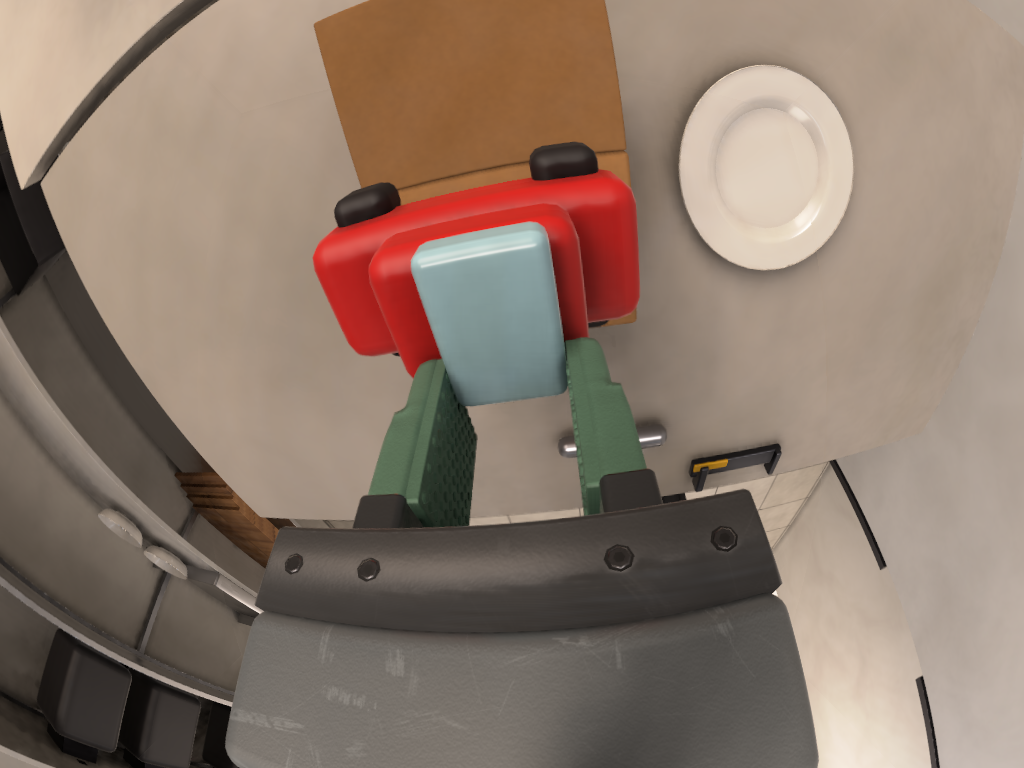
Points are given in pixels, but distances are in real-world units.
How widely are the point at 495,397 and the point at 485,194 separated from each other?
6.7 centimetres

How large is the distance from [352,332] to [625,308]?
10.4 cm

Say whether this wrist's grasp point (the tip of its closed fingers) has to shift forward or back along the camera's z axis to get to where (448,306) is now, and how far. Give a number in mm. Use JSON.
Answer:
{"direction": "back", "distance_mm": 32}

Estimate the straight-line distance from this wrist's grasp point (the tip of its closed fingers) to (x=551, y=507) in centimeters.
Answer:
47.2

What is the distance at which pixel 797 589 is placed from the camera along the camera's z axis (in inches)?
86.17

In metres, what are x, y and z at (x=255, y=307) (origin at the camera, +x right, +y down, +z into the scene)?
(-0.265, -0.079, 0.351)

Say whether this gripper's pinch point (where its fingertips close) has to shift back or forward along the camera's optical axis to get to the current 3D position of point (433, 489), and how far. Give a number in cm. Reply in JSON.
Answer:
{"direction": "back", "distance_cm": 4.1}

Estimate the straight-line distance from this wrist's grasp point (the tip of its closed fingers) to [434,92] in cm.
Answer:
17.2

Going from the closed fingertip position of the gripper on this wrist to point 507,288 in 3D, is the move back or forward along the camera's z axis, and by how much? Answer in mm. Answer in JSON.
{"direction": "back", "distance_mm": 36}

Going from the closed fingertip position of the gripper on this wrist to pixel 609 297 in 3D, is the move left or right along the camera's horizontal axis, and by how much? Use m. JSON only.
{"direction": "right", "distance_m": 0.033}

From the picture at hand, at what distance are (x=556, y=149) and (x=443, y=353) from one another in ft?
0.261

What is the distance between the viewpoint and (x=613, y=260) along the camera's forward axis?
0.127 m

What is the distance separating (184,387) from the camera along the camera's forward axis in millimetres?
427

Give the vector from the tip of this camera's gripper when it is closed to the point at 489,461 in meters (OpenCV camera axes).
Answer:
(-0.030, 0.094, 0.365)

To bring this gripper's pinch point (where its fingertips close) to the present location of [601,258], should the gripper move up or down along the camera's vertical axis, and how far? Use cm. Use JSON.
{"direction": "up", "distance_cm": 4.5}

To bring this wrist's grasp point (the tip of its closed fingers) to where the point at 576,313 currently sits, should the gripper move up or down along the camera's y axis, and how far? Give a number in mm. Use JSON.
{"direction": "up", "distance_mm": 24}

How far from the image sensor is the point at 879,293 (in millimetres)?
314

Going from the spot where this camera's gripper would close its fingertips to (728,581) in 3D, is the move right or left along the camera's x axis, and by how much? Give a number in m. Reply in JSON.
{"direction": "right", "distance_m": 0.032}

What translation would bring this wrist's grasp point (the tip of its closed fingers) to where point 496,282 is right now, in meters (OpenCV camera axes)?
(-0.005, -0.028, -0.037)

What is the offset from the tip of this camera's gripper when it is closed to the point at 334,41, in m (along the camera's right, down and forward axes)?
(-0.100, -0.193, 0.017)
